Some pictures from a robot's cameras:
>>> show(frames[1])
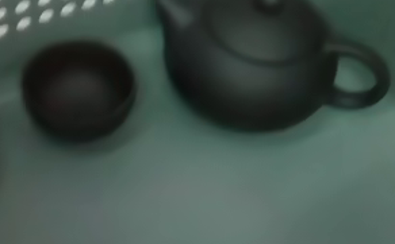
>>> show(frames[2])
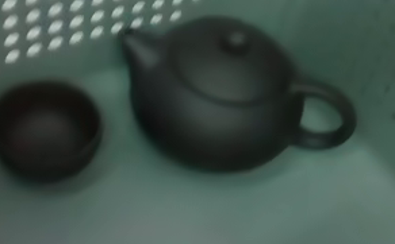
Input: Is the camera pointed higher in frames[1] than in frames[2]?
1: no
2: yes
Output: 1
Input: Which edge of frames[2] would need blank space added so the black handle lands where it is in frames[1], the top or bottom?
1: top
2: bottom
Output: 2
